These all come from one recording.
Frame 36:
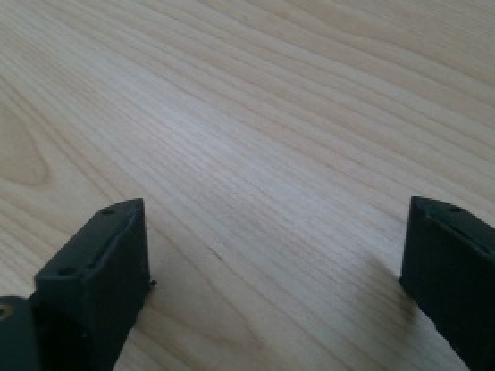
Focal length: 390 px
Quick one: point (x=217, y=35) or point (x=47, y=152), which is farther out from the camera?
The farther one is point (x=217, y=35).
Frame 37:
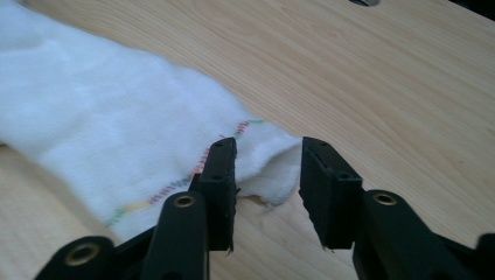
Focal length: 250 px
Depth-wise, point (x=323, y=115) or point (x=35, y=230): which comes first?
The closer one is point (x=35, y=230).
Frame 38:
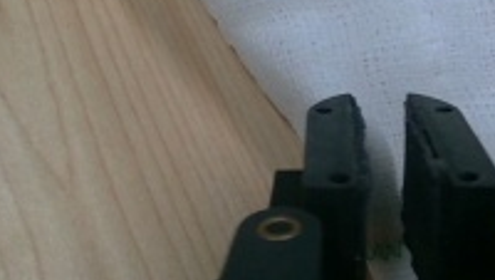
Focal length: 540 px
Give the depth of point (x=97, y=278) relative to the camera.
Point (x=97, y=278) sits about 0.11 m away.
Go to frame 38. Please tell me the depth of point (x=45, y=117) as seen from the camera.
0.13 m.
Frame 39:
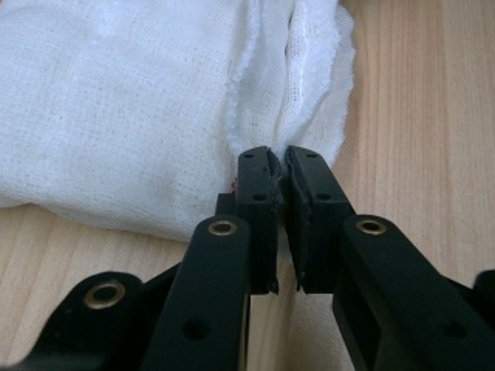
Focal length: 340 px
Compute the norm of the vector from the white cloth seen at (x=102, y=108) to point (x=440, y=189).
About 0.12 m.
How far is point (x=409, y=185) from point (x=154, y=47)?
Around 0.10 m, point to point.
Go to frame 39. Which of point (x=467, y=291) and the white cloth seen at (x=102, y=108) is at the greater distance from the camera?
the white cloth seen at (x=102, y=108)
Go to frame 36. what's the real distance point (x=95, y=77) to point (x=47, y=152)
0.04 m or so.
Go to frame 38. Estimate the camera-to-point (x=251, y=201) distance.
0.12 m from the camera.
